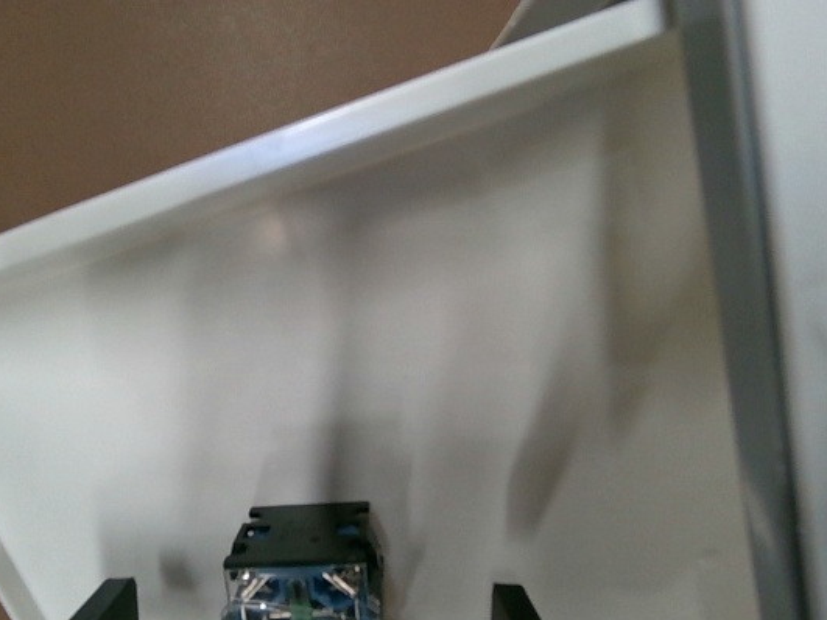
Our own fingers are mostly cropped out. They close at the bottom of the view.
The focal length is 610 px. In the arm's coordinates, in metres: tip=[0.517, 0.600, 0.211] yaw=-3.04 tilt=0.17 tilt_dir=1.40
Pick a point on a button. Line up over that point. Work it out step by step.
Button: pixel (301, 602)
Going straight down, the gripper lands at: (319, 595)
Offset right in the image ≈ -0.002 m
Offset up in the image ≈ 0.013 m
Image right, in the arm's axes = (cos(yaw), sin(yaw)) = (cos(-3.04), sin(-3.04)) = (-0.995, -0.101)
Image up, in the arm's axes = (-sin(yaw), cos(yaw)) = (0.101, -0.995)
Move = offset right × image right + offset up × image up = -0.002 × (-0.995, -0.101) + 0.013 × (0.101, -0.995) = (0.003, -0.013) m
Target = tip + move = (0.517, 0.600) + (0.003, -0.013) = (0.520, 0.587) m
Distance to move = √(0.003² + (-0.013)²) = 0.013 m
Already lined up (within 0.02 m)? 0.013 < 0.02, so yes
